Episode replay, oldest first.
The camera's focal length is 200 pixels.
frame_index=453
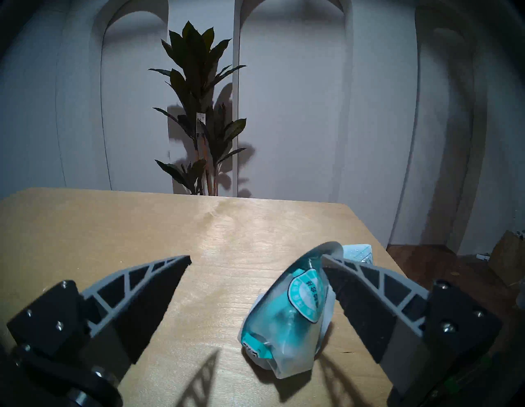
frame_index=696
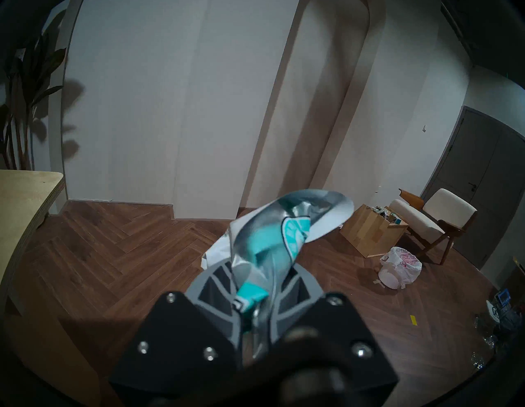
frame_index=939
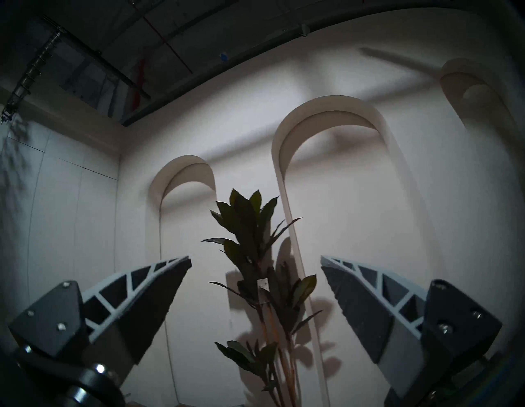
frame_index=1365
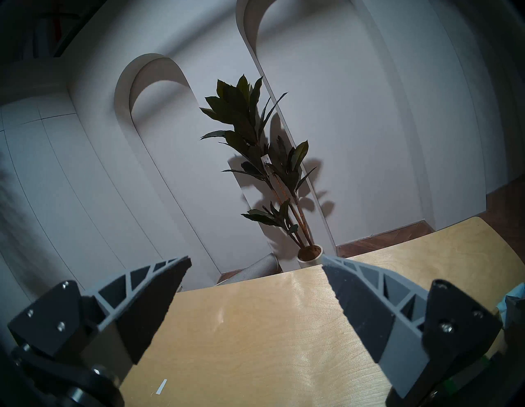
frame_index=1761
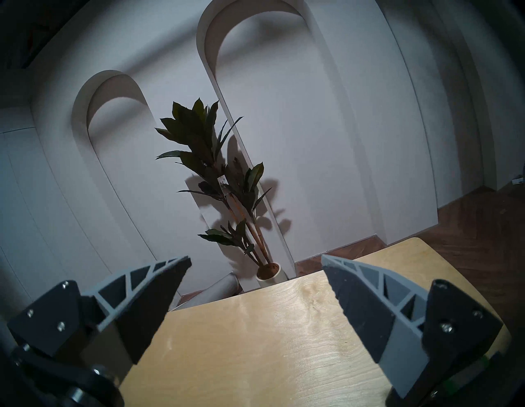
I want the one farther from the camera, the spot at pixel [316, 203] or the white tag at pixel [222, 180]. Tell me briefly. The spot at pixel [316, 203] is the more distant one.
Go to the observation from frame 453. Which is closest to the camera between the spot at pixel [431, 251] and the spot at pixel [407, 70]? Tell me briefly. I'd say the spot at pixel [407, 70].
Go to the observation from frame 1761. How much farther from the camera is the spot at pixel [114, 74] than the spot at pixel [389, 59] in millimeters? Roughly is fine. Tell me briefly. 216 millimeters more distance.
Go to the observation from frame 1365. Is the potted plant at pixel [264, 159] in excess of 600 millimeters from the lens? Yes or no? yes
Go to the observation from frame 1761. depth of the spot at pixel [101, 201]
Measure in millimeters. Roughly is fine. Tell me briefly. It's about 1587 millimeters away.
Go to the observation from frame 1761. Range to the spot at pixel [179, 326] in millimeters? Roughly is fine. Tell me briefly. Its depth is about 571 millimeters.
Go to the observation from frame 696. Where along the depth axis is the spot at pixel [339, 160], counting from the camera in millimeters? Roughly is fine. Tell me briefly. The camera is 1774 millimeters from the spot at pixel [339, 160].
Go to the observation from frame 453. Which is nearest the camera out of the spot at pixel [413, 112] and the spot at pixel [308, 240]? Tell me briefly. The spot at pixel [308, 240], it seems.
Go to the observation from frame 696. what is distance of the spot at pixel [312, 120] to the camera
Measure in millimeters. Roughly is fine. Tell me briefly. The depth is 1686 millimeters.
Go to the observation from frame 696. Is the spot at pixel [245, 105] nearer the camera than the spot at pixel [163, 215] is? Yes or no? yes
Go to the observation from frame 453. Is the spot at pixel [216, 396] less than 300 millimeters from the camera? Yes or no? yes
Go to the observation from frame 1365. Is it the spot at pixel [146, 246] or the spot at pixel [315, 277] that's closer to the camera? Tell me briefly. The closer one is the spot at pixel [315, 277].
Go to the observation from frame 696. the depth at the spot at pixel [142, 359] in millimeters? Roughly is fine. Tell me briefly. Maybe 54 millimeters.
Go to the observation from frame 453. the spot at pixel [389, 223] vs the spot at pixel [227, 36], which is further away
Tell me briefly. The spot at pixel [389, 223], it's more distant.
